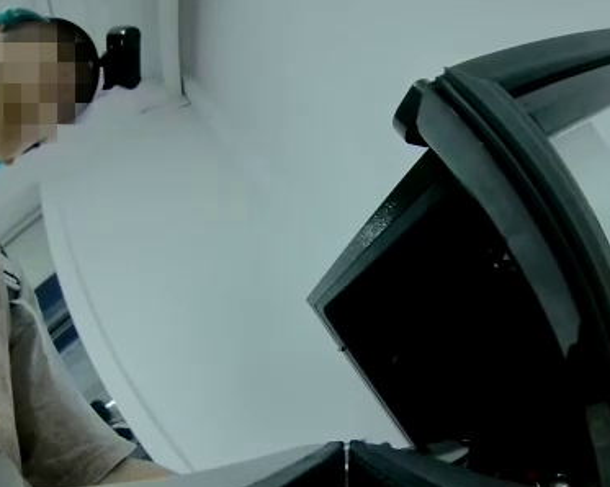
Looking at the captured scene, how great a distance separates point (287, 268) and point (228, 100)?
36.59 inches

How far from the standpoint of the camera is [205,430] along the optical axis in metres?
0.741

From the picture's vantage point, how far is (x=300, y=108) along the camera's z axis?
3.059 feet

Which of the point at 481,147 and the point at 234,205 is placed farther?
the point at 234,205

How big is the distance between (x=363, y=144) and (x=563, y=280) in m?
0.785

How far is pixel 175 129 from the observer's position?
1429 millimetres

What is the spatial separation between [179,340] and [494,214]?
41.71 inches

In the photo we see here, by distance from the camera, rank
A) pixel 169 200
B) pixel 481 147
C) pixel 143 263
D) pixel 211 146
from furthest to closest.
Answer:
pixel 211 146 > pixel 169 200 > pixel 143 263 > pixel 481 147

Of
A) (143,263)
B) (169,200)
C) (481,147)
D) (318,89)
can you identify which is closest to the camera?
(481,147)

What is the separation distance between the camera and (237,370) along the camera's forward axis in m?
0.873

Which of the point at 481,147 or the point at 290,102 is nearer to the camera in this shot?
the point at 481,147

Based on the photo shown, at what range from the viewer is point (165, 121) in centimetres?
145.5

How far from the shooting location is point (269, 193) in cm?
120.6

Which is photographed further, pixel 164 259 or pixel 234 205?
pixel 234 205

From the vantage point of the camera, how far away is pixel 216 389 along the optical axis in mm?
825

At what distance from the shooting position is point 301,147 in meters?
0.988

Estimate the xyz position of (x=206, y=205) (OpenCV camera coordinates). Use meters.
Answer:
(-0.464, -0.193, 1.204)

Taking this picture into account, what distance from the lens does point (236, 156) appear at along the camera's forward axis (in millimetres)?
1340

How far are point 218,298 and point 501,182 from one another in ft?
3.421

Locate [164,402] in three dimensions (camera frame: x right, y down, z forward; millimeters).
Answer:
(-565, 559, 768)

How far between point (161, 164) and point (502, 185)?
1.521 meters

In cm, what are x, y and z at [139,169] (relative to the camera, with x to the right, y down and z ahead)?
(-86.1, -42.4, 125.4)

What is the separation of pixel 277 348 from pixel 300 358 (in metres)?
0.102
